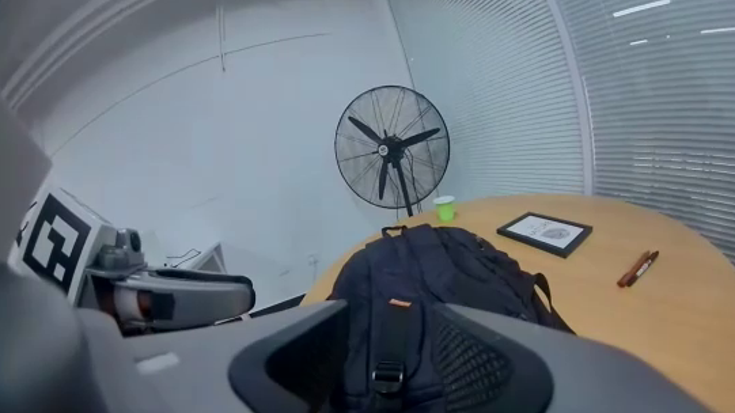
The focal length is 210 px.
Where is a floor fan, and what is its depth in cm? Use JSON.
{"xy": [391, 135], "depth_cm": 125.1}
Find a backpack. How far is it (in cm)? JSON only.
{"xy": [391, 391], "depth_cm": 15.7}
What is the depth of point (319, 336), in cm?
7.4
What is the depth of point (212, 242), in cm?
127.9
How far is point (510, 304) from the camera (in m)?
0.227
